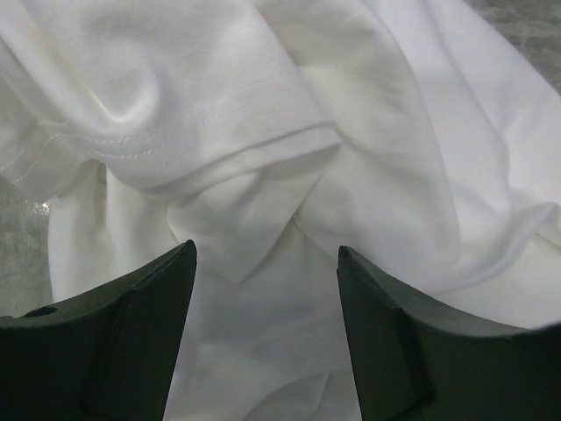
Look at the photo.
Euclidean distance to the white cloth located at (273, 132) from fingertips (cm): 5.4
